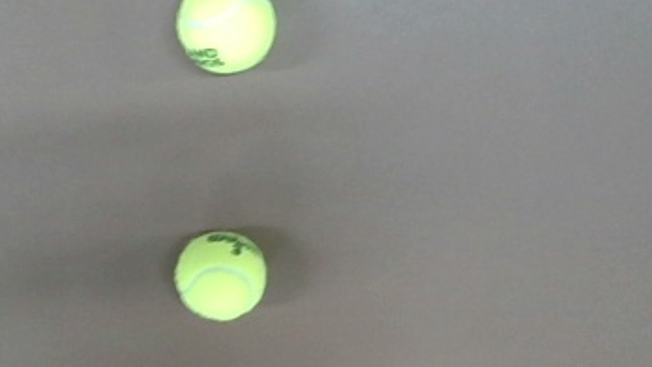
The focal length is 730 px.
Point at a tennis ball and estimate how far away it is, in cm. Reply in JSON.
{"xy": [227, 14], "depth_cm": 48.2}
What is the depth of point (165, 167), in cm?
57.2
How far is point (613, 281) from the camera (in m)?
0.583
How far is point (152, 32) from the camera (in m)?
0.545
